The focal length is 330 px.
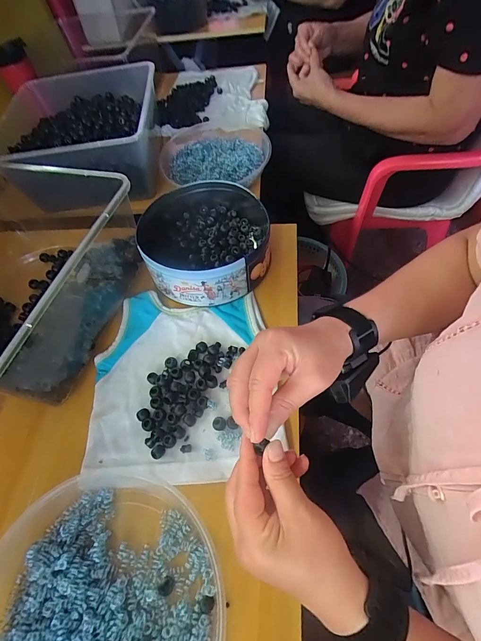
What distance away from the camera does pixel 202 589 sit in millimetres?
309

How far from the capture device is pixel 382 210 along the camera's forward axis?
78.6 cm

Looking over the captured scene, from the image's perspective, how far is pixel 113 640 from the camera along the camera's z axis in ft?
0.952

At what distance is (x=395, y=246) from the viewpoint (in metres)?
1.120

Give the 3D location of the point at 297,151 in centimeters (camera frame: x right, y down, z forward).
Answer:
(14.7, -43.2, 84.5)

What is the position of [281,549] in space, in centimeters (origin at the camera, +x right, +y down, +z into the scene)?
(3.0, 16.6, 23.9)

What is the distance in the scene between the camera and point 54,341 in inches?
17.78

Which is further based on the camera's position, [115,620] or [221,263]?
[221,263]

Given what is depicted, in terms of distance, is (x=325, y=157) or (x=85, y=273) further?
(x=325, y=157)

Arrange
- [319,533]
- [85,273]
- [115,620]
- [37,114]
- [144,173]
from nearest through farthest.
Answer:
1. [319,533]
2. [115,620]
3. [85,273]
4. [144,173]
5. [37,114]

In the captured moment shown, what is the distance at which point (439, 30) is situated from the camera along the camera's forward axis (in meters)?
0.515

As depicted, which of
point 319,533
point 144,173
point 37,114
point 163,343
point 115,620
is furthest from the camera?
point 37,114

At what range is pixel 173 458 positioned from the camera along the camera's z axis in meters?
0.378

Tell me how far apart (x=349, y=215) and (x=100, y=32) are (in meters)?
0.897

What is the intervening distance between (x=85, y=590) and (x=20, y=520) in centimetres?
9.4

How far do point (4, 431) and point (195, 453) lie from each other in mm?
252

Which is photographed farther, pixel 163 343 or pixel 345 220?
pixel 345 220

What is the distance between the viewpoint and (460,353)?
25.3 centimetres

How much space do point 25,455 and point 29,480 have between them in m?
0.031

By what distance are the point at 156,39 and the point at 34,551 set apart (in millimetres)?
1207

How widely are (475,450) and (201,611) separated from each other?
0.275 m

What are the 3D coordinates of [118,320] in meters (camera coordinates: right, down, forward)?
(-0.178, 0.000, 0.484)

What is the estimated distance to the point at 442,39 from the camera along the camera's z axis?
0.516 metres
